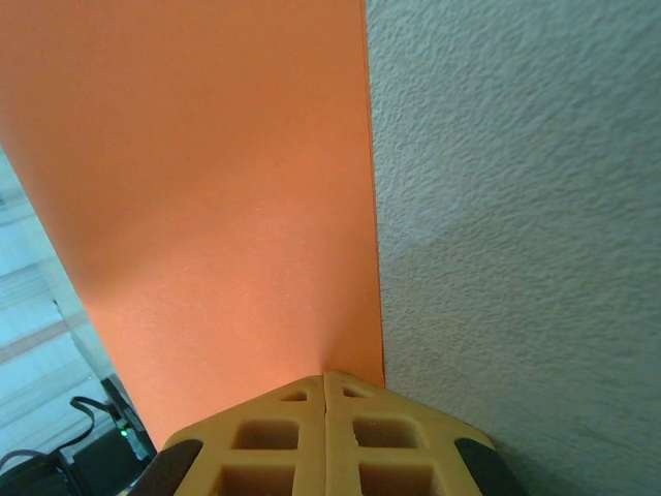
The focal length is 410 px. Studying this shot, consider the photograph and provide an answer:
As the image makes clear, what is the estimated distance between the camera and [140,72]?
0.09 meters

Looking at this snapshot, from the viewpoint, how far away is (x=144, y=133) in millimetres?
99

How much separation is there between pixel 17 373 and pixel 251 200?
30.15 inches

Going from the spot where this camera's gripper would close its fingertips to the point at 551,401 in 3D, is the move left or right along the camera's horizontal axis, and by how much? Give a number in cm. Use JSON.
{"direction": "right", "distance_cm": 2.9}

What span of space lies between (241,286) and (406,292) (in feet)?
0.16

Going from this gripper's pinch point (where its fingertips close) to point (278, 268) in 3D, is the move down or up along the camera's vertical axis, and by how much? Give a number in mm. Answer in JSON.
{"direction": "up", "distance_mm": 29}

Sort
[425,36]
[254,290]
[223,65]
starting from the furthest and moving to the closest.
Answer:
[254,290], [223,65], [425,36]

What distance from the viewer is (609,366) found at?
0.04 meters

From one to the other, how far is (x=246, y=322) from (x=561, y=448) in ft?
0.24

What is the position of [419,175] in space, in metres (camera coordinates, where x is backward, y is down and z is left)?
(-0.053, -0.009, -0.012)

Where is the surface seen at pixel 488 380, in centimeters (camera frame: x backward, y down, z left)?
(-5.9, 2.0, -2.3)

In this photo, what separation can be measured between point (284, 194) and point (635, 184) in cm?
5.0

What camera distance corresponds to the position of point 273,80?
0.202ft

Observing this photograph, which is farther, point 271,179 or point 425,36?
point 271,179

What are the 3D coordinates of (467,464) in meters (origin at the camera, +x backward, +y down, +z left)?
(-0.057, 0.031, -0.020)

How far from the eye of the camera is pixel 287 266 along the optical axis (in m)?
0.08

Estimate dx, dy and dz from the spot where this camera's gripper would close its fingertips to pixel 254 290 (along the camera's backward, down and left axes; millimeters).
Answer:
(-1, -23, 18)

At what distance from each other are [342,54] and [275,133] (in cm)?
1.9

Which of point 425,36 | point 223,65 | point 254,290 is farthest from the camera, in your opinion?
point 254,290

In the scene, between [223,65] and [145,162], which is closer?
[223,65]

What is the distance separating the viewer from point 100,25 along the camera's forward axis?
0.289 feet

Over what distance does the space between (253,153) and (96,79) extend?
0.06 metres

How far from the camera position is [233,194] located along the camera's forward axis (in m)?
0.08

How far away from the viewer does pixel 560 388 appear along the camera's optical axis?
2.01 inches

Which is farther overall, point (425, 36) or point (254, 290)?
point (254, 290)

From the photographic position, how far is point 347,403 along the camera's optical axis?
75 millimetres

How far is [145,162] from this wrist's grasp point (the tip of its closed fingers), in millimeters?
75
